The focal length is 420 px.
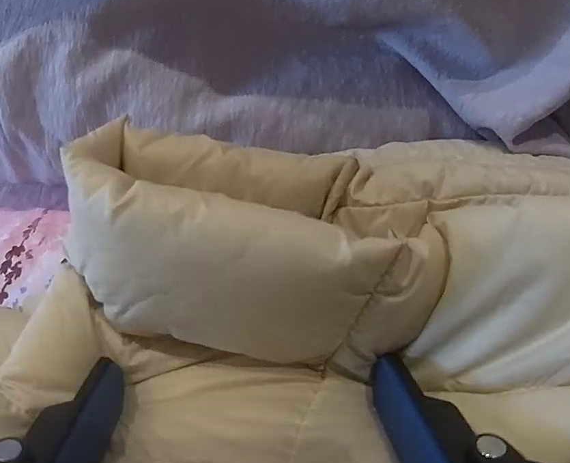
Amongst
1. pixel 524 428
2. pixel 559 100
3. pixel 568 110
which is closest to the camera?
pixel 524 428

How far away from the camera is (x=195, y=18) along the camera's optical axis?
0.138 m

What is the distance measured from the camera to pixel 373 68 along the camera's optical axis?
0.148m

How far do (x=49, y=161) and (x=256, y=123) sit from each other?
0.099m

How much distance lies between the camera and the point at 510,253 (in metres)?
0.093

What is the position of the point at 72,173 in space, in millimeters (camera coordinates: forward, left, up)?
(93, 52, 15)

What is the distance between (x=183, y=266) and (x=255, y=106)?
0.079 metres

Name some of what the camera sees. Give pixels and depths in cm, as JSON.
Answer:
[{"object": "cream quilted puffer jacket", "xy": [489, 294], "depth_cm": 9.5}]

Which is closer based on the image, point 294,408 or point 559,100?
point 294,408

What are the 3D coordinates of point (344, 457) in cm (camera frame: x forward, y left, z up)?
(8.7, -1.5, -5.3)

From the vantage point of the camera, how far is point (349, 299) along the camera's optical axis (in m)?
0.095

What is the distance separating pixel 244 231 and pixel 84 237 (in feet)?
0.133

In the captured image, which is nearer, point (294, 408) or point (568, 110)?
point (294, 408)

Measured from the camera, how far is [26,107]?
0.152 meters

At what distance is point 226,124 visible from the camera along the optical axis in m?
0.150

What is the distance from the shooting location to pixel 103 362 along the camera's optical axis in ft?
0.321

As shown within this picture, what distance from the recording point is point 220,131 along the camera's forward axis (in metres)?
0.151
